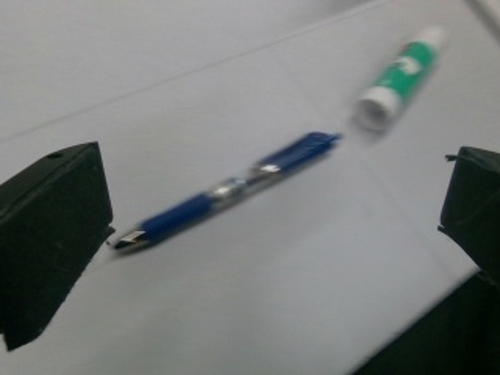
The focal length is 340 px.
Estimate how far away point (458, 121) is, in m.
0.24
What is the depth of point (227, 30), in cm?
25.0
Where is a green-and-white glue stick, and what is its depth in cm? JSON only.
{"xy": [380, 105], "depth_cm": 20.9}
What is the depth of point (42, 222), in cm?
6.4
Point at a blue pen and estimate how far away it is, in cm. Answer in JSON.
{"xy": [311, 146], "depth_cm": 20.7}
